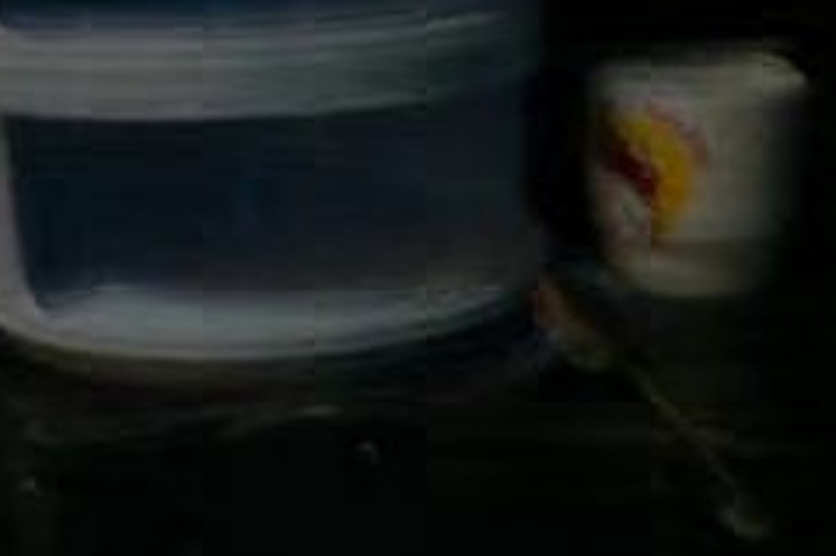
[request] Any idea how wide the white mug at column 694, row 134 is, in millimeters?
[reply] around 82 millimeters
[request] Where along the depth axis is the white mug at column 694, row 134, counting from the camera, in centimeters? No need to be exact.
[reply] around 56 centimeters
